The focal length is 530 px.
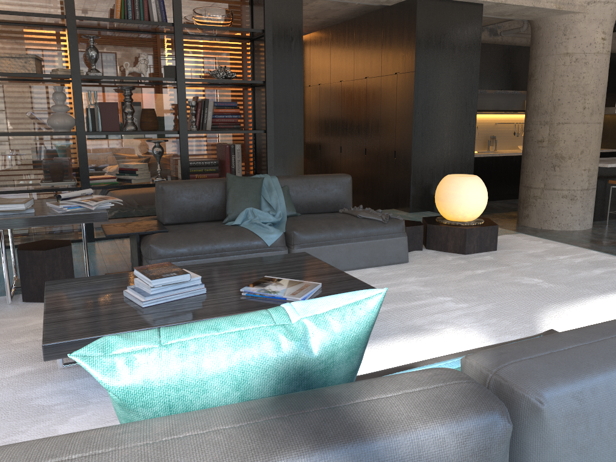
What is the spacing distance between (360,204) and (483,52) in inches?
176

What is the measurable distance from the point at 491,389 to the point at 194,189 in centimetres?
339

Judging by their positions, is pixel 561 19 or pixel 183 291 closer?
pixel 183 291

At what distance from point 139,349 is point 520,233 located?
518 cm

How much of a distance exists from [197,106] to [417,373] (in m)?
5.08

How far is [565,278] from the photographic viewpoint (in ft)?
12.7

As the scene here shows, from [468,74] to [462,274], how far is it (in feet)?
12.1

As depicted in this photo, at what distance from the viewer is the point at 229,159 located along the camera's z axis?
5826mm

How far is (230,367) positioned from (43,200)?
3.60 meters

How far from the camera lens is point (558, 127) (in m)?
7.65

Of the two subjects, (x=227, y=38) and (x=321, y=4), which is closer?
(x=227, y=38)

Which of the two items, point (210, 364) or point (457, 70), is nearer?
point (210, 364)

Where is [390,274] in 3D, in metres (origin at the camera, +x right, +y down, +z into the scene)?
(0.62, 0.33, 4.00)

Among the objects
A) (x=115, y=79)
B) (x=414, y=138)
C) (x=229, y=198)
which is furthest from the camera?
(x=414, y=138)

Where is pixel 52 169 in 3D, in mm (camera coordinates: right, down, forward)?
(-2490, -595, 5201)

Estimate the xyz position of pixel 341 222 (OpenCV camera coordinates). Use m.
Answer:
(0.26, -0.06, 4.10)

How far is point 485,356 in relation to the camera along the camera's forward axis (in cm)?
104

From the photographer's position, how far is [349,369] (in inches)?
38.5

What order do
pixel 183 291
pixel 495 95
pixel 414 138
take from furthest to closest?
pixel 495 95
pixel 414 138
pixel 183 291

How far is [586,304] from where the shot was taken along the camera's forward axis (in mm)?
3331

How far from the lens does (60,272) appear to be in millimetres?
3436

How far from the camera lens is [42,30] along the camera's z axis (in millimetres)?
5186

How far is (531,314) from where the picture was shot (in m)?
3.17
